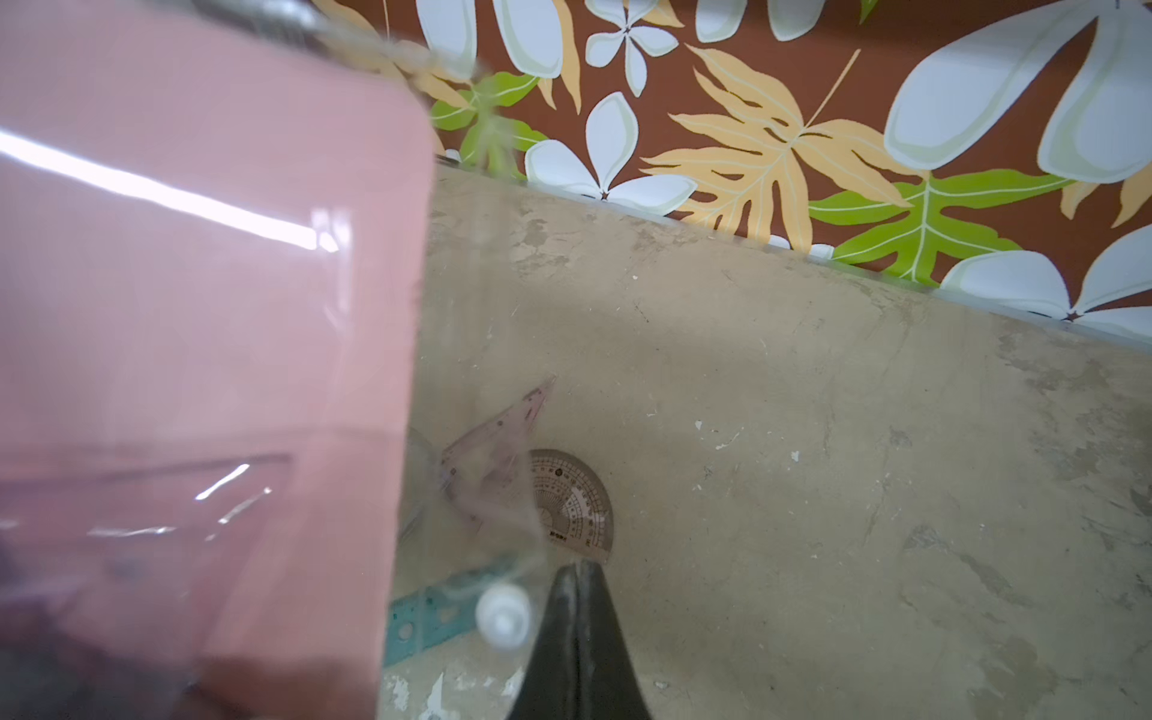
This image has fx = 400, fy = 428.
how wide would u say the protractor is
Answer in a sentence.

That'd be about 5.0 cm.

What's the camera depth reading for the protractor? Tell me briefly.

Somewhere near 27.9 cm.

